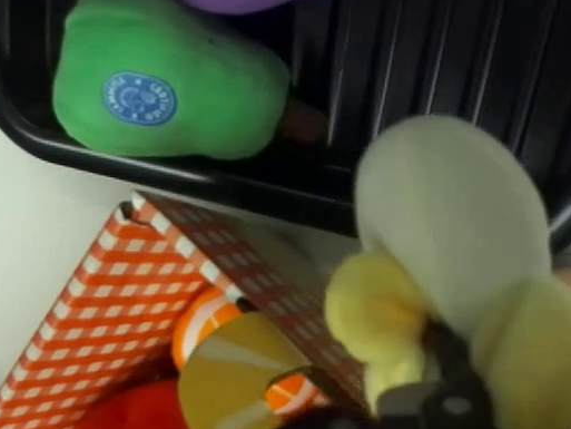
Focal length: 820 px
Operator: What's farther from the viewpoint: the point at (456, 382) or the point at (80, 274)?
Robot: Farther: the point at (80, 274)
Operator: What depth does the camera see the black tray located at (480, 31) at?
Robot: It's 28.7 cm away.
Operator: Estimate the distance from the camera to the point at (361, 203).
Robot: Maybe 17.7 cm.
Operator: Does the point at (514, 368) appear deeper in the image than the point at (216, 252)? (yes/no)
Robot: no
